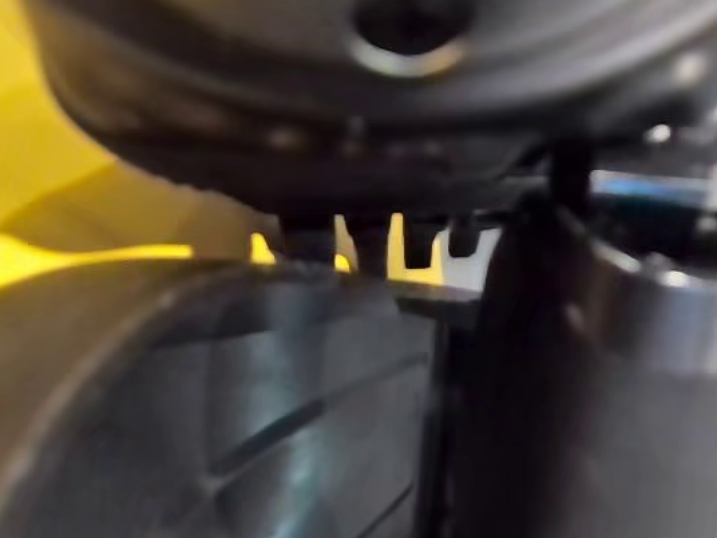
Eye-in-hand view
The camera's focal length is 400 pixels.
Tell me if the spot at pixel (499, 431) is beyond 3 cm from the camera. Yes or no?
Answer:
Yes.
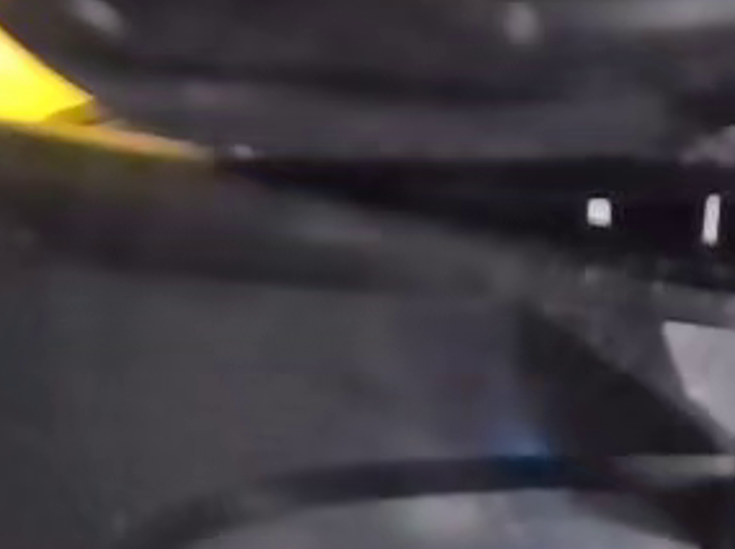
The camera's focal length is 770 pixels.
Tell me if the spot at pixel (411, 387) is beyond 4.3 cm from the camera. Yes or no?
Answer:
Yes.
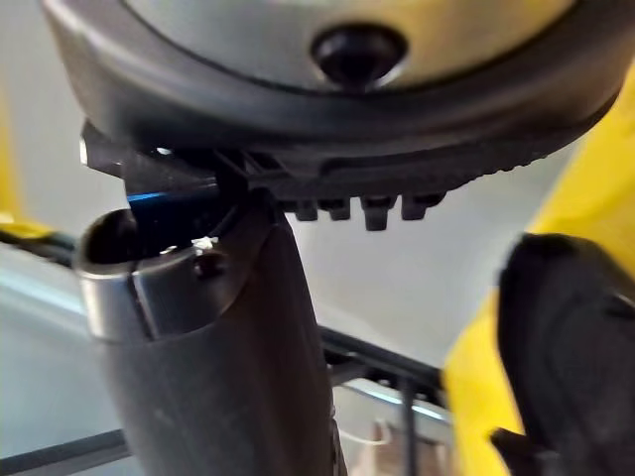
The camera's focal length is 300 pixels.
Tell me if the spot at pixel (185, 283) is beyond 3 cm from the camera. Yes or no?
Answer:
Yes.
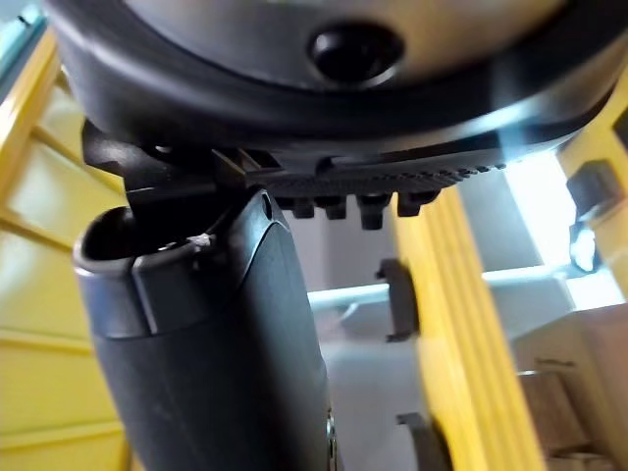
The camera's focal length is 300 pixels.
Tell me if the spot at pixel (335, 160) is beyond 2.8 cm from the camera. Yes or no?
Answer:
Yes.
